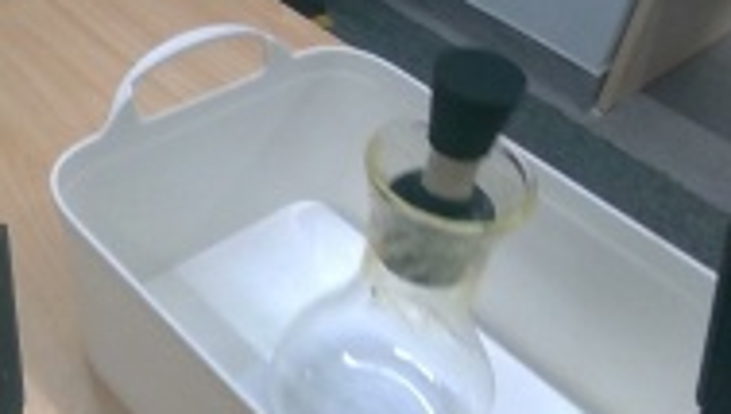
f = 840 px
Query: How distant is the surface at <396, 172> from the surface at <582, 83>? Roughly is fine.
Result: Somewhere around 1.50 metres.
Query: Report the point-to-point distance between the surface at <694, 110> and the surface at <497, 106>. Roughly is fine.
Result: Looks like 1.65 metres.
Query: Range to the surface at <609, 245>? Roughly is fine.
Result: Around 0.35 metres.
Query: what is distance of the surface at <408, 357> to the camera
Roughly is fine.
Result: 0.30 metres or so.
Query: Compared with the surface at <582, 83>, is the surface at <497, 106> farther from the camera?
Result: no
